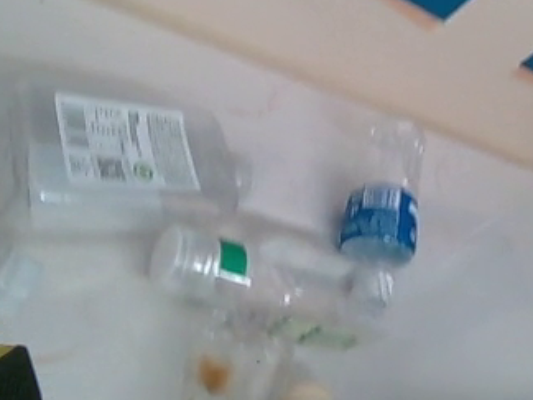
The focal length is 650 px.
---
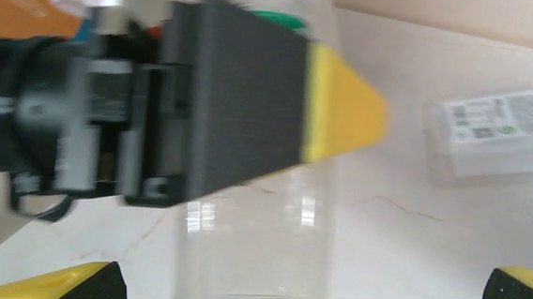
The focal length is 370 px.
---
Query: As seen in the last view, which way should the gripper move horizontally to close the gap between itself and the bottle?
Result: Right
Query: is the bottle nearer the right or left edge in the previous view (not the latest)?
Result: Right
